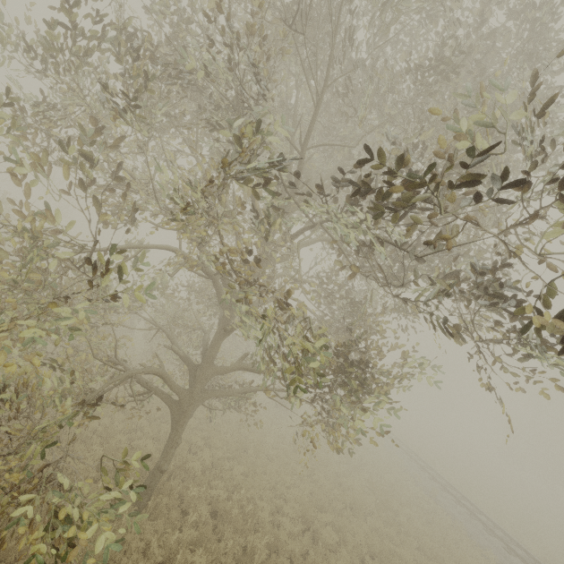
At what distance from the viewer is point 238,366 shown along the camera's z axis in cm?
843

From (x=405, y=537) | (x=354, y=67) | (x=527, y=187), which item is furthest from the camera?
(x=405, y=537)

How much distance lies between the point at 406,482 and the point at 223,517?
1604 cm

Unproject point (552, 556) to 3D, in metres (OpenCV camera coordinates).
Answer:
(17.00, 17.22, 18.15)

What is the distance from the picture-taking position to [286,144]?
8.57 meters

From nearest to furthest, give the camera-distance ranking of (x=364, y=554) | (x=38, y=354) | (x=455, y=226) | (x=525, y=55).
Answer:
1. (x=455, y=226)
2. (x=38, y=354)
3. (x=525, y=55)
4. (x=364, y=554)

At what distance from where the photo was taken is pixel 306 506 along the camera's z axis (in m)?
11.2

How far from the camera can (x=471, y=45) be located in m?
6.43

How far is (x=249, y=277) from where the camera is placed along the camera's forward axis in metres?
4.69

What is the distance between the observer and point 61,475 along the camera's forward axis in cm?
428

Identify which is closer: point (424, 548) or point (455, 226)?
point (455, 226)

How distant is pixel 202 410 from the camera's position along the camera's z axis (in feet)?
50.8

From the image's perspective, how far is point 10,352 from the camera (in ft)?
13.6

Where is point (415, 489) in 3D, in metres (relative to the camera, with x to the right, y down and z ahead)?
(8.86, 13.72, 19.08)

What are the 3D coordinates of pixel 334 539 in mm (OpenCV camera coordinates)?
(1860, 9137, 10236)

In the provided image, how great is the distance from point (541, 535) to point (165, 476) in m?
29.1

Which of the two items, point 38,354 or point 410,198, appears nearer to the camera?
point 410,198

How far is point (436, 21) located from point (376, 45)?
1.97 m

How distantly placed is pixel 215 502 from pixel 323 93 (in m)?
12.2

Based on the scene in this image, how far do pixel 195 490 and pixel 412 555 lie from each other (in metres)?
9.55

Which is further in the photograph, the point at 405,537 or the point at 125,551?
the point at 405,537
